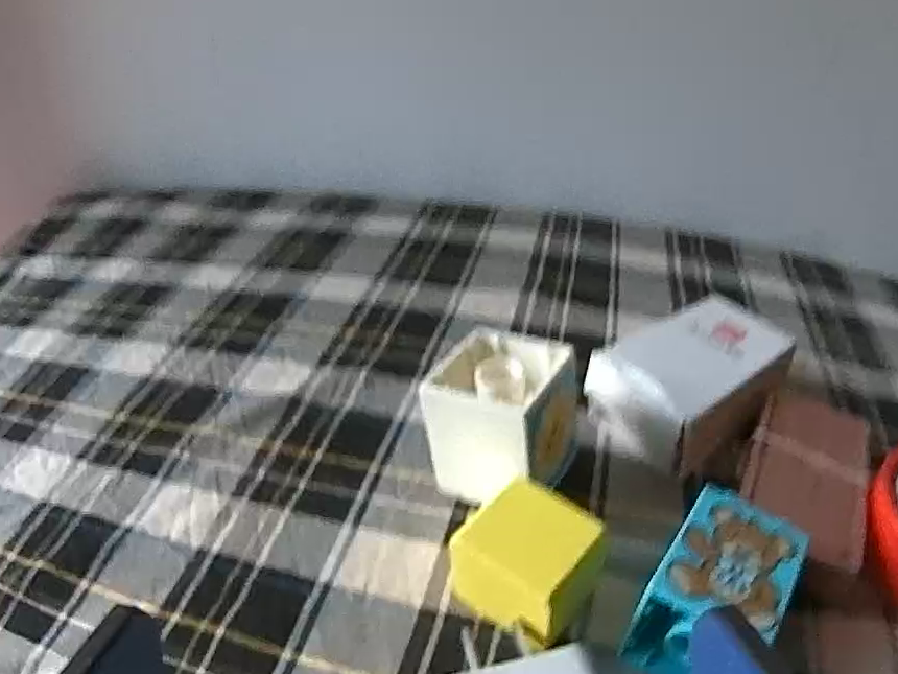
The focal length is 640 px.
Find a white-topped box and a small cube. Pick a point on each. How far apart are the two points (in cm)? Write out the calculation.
White-topped box: at (496, 401), depth ~ 16.0 cm
Small cube: at (525, 557), depth ~ 14.1 cm
Difference across the image ~ 3.6 cm
Depth difference = 16.0 - 14.1 = 1.9 cm
Distance = sqrt(difference across the image**2 + depth difference**2) = sqrt(3.6**2 + 1.9**2) = 4.1 cm
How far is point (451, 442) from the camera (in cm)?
17.4
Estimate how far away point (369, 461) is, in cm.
20.6
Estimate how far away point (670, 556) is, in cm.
13.6
